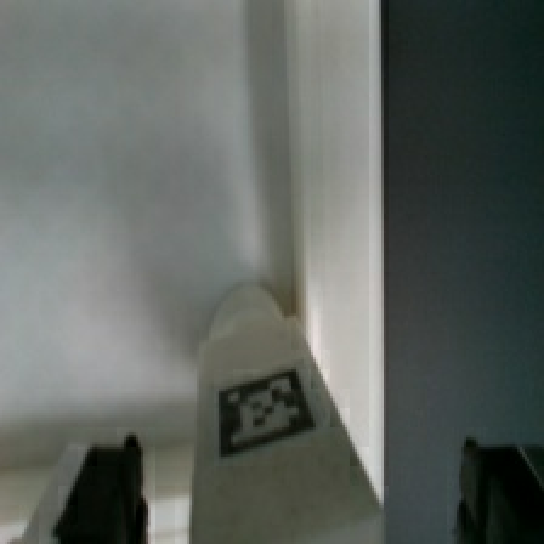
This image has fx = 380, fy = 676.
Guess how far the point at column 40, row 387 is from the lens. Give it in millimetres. 143
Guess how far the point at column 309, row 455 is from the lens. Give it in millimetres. 77
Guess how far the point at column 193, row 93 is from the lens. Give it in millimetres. 140
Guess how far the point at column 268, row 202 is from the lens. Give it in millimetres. 146
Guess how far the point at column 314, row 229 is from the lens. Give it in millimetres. 123
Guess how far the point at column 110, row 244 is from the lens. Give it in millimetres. 142
